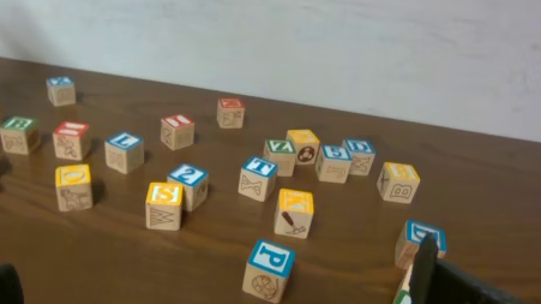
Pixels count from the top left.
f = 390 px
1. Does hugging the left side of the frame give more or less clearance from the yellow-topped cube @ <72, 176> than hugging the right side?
less
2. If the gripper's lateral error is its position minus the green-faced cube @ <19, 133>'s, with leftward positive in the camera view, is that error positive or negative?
negative
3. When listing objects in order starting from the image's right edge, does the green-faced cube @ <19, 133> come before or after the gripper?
after
